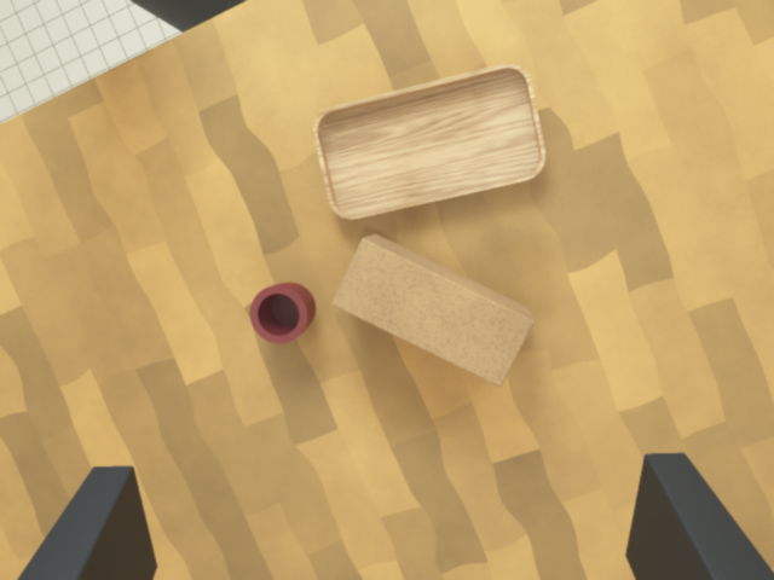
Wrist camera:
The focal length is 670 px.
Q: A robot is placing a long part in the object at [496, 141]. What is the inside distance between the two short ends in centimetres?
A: 11.5 cm.
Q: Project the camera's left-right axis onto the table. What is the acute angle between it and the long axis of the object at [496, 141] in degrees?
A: 13 degrees.
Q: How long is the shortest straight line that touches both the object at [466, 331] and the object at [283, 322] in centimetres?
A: 2.0 cm.
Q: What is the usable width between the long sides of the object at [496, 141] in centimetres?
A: 5.7 cm.
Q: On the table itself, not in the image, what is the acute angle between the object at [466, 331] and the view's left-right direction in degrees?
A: 25 degrees.
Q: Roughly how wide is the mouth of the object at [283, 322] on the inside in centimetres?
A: 2.4 cm.
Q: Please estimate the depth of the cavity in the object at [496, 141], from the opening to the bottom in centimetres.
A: 1.0 cm.
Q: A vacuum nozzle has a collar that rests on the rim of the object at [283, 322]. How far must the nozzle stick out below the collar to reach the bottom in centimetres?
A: 2.4 cm.
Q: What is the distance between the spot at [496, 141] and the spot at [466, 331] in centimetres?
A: 10.9 cm.
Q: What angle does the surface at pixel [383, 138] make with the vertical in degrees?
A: 90 degrees.
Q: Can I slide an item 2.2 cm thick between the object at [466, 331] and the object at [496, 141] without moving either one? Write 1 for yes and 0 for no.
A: 0
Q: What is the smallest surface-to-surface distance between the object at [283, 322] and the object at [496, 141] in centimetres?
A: 4.7 cm.
